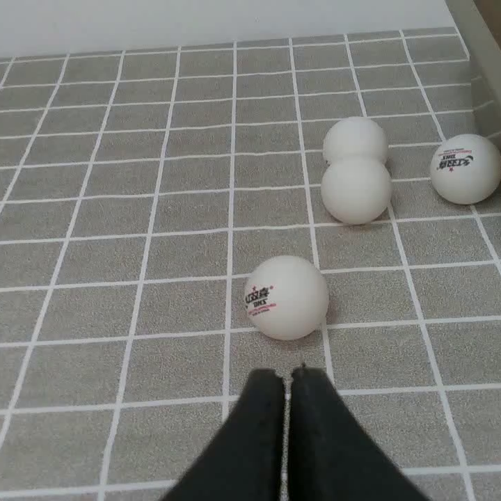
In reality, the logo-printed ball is 0.039 meters wide.
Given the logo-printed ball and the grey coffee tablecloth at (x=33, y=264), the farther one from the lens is the grey coffee tablecloth.
